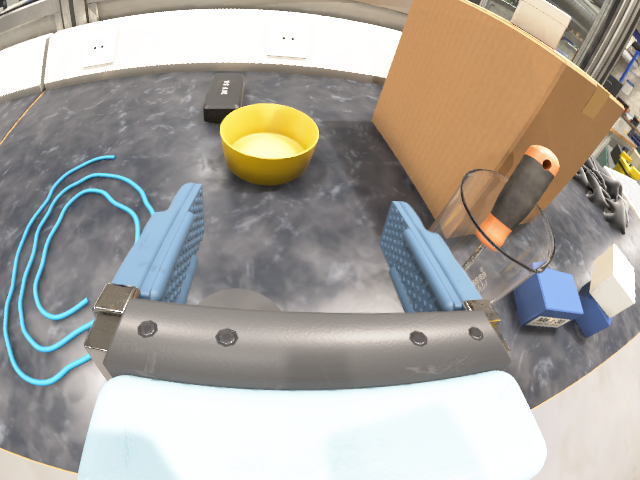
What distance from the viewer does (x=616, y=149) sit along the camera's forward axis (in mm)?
1427

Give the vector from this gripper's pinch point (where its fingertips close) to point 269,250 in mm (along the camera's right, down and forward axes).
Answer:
(-41, 24, 159)

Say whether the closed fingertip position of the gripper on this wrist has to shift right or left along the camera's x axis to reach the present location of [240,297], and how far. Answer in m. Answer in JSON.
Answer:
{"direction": "left", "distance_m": 0.049}

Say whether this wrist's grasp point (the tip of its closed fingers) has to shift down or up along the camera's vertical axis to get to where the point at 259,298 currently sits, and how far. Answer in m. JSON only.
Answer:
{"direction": "down", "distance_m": 0.057}

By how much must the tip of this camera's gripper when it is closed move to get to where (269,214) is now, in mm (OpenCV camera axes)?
(-46, -16, 187)

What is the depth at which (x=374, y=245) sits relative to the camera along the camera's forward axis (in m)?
0.342

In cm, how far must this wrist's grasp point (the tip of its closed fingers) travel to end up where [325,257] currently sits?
17.1

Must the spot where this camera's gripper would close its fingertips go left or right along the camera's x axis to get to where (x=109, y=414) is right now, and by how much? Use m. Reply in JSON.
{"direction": "left", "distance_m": 0.025}

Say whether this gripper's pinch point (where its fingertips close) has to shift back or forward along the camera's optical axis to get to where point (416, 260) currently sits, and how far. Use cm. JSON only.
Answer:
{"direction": "back", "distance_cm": 3.5}

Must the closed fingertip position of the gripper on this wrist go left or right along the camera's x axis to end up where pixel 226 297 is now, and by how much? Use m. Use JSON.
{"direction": "left", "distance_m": 0.060}

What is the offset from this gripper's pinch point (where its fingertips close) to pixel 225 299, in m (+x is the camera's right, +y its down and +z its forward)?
(-0.060, 0.058, 0.067)

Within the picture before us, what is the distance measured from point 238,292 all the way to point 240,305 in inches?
0.43

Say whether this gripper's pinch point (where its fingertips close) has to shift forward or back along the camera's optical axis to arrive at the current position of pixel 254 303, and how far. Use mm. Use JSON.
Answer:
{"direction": "forward", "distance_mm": 70}

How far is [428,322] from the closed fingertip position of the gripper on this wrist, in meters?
0.096

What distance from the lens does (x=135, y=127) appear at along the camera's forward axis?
1.286 ft

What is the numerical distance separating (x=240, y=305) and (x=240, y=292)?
11mm

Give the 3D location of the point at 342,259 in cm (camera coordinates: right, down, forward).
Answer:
(2.4, 2.1, 32.2)

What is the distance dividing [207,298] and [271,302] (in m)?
0.050

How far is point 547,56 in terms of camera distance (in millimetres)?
180

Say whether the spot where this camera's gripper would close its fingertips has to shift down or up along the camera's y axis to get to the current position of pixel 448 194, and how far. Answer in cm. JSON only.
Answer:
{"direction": "up", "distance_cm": 4.4}
